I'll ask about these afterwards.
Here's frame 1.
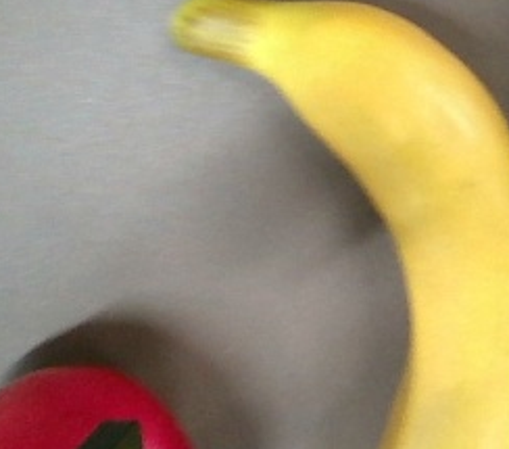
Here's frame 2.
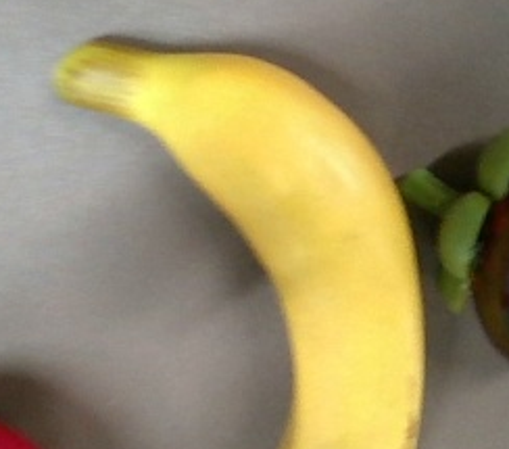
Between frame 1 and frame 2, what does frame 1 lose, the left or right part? right
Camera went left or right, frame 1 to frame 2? right
